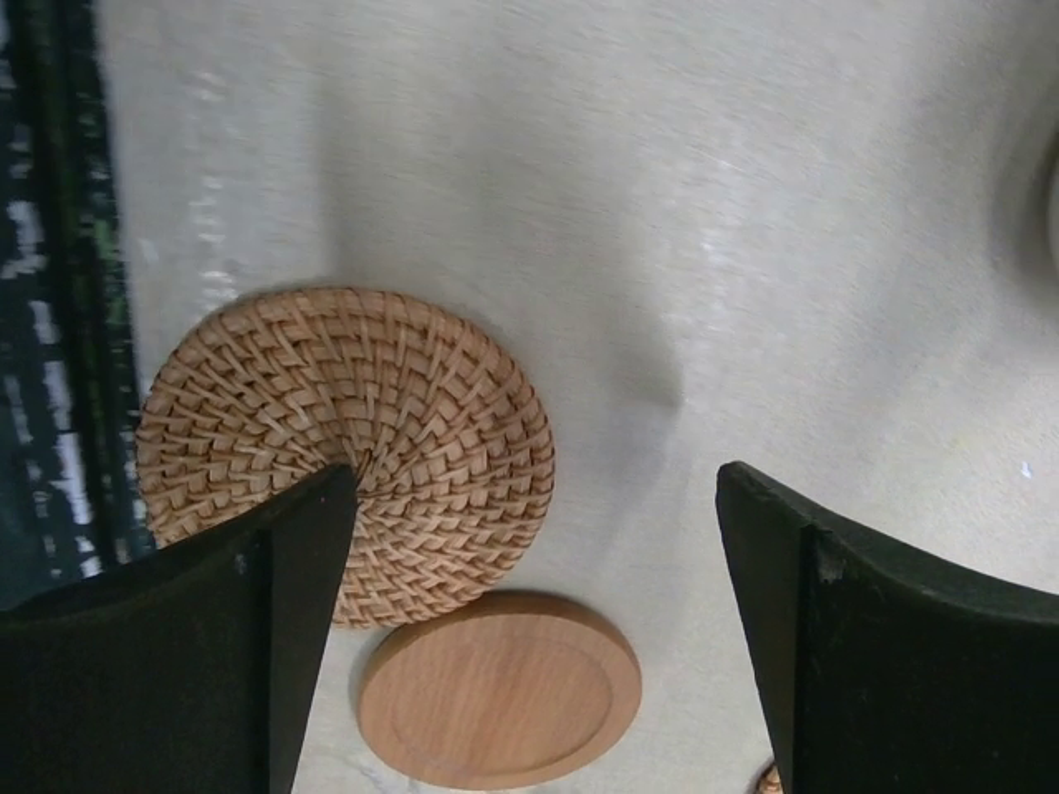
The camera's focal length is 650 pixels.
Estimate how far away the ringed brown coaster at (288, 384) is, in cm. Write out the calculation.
Physical size ≈ 9.5 cm
Edges: (163, 365), (536, 532)
Size in the image = √((536 - 163)² + (532 - 365)²) = 409 px
Distance from the camera = focal length × physical size / size in the image = 650 × 9.5 / 409 = 15.1 cm
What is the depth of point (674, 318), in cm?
15.0
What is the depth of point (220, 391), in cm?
14.0
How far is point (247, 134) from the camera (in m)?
0.120
